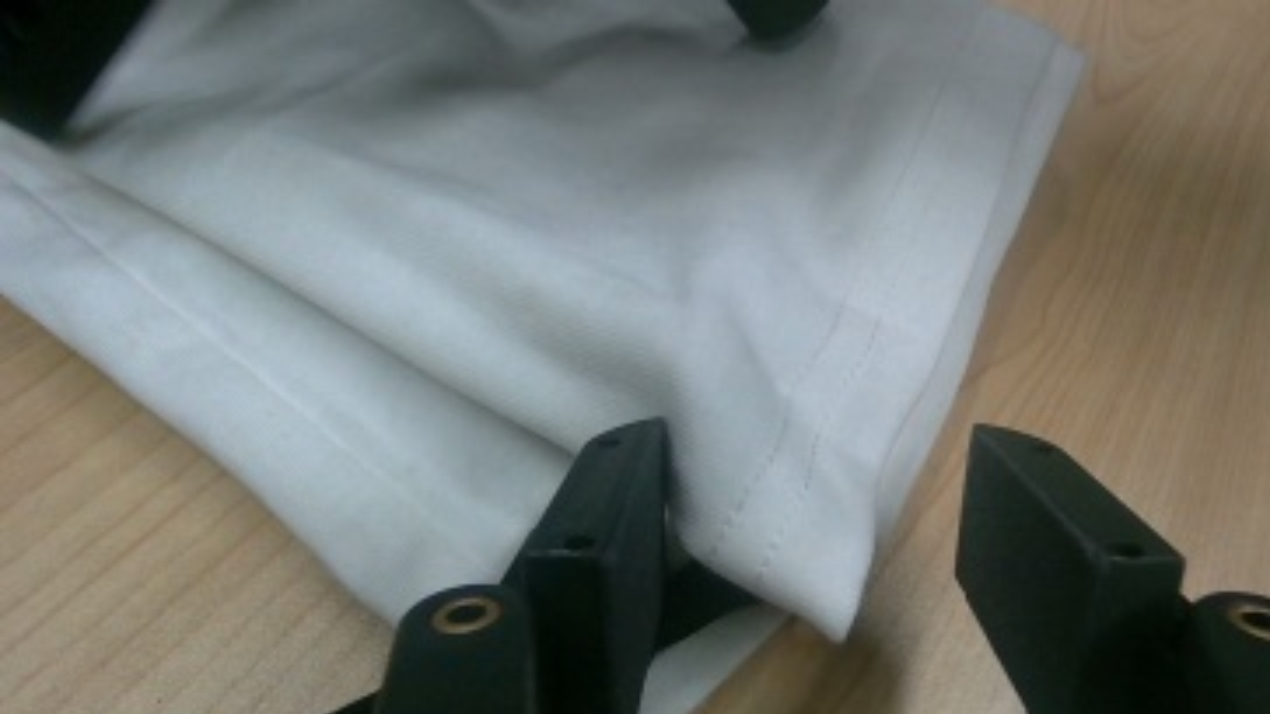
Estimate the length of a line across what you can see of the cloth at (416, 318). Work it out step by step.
Actual span ~ 15.5 cm
Opposite edges: (36, 318), (977, 318)
Span in the image = 977 - 36 = 941 px
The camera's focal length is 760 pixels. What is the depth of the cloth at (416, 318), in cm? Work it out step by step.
Distance from the camera = focal length * actual span / span in the image = 760 * 15.5 / 941 = 12.5 cm
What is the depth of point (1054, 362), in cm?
15.6
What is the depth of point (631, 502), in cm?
7.7
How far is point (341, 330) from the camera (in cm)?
11.7
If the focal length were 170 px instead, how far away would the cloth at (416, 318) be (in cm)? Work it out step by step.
Distance from the camera = focal length * actual span / span in the image = 170 * 15.5 / 941 = 2.8 cm
